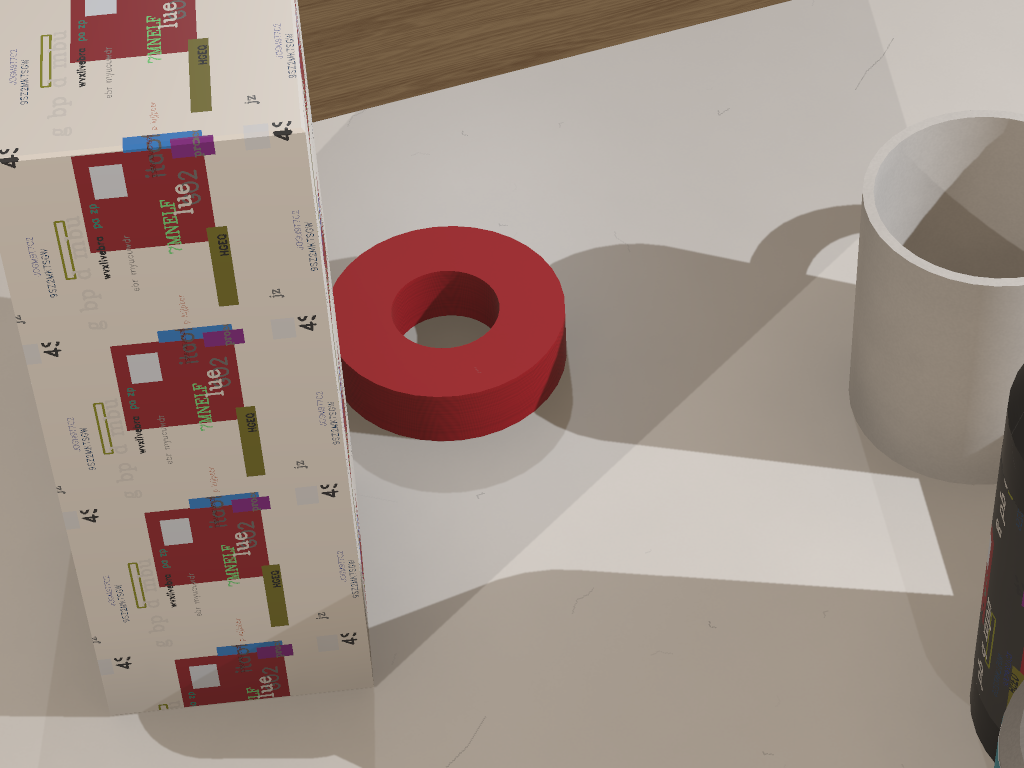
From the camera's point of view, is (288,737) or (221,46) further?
(288,737)

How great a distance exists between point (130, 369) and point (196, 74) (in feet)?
0.250

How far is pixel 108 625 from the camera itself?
73.2 cm

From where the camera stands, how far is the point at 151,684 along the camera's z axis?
2.466 ft

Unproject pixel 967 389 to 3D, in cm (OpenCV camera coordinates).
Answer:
(12.5, 0.2, 77.6)

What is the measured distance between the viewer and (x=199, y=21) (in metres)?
0.643

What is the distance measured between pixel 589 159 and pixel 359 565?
8.56 inches

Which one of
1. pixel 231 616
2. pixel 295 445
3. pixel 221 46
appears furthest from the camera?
pixel 231 616

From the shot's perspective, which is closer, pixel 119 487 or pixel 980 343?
pixel 119 487

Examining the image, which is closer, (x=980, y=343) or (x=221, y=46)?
(x=221, y=46)

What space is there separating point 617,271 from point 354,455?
10.7cm

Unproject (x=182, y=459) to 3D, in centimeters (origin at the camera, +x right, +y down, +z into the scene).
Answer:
(-8.0, 1.8, 68.9)

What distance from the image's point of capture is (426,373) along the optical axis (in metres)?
0.816

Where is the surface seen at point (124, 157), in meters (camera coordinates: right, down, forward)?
(-0.084, -0.049, 0.617)

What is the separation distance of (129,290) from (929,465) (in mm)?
263

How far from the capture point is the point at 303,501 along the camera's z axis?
70.5 centimetres

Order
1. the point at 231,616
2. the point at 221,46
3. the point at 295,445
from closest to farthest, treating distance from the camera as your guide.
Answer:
1. the point at 221,46
2. the point at 295,445
3. the point at 231,616

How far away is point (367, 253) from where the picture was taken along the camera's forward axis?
33.50 inches

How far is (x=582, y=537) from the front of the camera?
2.613 feet

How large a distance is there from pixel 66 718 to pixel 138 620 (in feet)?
0.153

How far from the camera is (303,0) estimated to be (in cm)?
243.4

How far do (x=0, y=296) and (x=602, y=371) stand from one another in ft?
0.618

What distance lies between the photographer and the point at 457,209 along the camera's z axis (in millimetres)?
890
